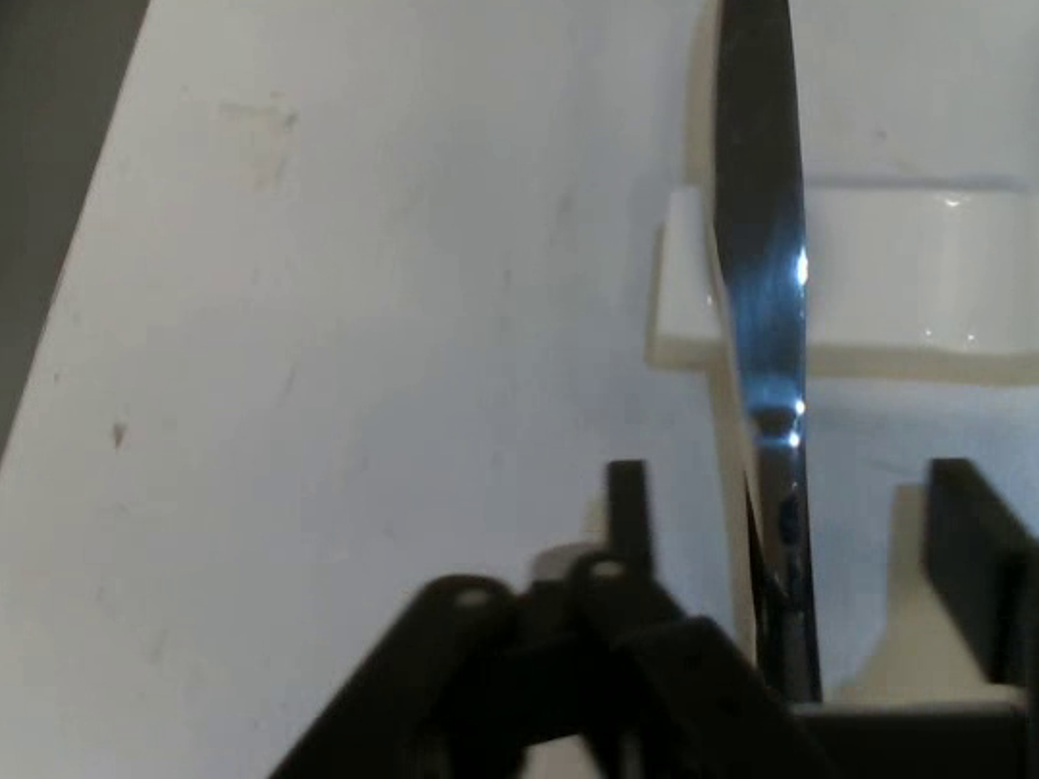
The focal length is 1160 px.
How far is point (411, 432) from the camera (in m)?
0.238
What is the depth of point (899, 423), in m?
0.220
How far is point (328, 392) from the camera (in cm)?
24.5
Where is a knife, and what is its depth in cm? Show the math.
Pixel: (760, 211)
Endpoints: (724, 281), (807, 276)
Apparent size = sqrt((807 - 724)^2 + (281 - 276)^2) = 83 px
Real size: about 1.5 cm
Depth = focal length * real size / apparent size = 1160 * 1.5 / 83 = 21.0 cm
